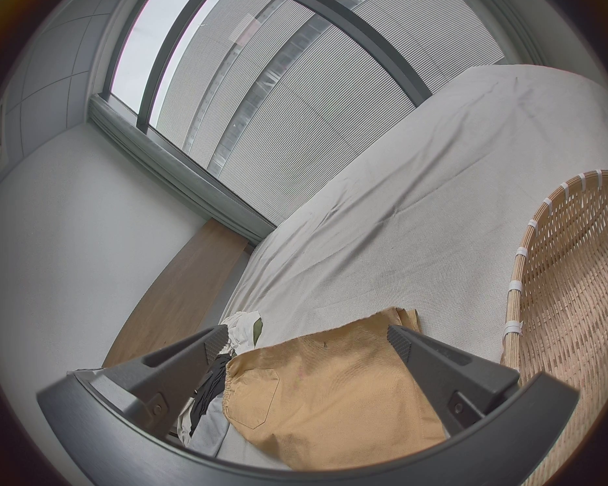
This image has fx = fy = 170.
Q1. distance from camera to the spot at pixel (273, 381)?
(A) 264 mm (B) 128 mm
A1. A

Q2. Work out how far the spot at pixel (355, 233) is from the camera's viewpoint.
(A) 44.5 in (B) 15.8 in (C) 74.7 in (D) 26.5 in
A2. B

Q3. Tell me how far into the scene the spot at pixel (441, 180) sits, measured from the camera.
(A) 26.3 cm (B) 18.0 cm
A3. A

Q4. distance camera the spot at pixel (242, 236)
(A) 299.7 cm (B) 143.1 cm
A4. B

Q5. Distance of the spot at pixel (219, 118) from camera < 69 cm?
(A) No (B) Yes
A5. A

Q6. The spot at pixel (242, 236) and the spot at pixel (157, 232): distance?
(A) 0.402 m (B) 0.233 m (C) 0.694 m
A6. C

